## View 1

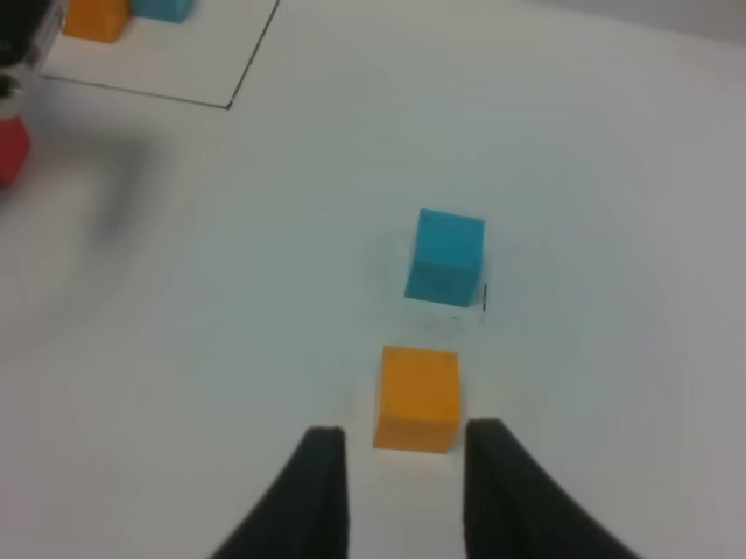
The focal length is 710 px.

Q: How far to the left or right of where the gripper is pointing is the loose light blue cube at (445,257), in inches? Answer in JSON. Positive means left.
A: {"left_in": -1.9}
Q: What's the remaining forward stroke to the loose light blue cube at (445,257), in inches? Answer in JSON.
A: {"answer_in": 11.2}
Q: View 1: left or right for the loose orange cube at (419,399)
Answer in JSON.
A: {"answer": "right"}
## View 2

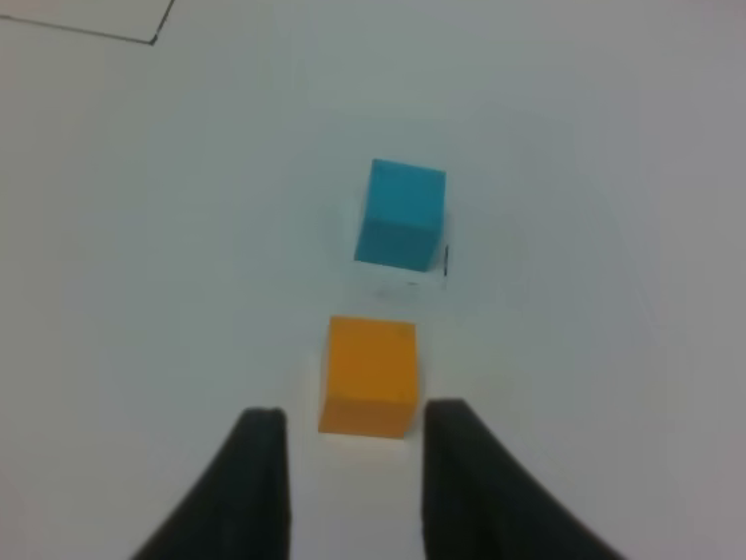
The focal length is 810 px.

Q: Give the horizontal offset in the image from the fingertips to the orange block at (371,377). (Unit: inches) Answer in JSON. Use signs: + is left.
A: {"left_in": -1.0}
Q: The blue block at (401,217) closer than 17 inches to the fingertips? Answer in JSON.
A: {"answer": true}
